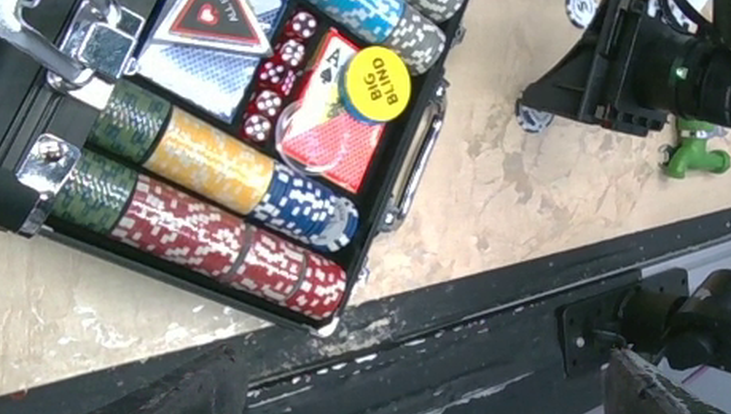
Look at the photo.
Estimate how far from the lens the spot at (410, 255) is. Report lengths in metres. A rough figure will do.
Somewhere near 0.54 metres.

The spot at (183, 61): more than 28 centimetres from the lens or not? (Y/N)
Y.

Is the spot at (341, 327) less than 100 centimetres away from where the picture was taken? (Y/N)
Y.

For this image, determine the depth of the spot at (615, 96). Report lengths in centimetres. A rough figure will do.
The depth is 48 centimetres.

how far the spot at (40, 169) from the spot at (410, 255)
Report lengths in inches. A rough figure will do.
Best guess: 15 inches.

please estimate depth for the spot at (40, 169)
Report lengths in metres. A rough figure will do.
That's 0.19 metres.

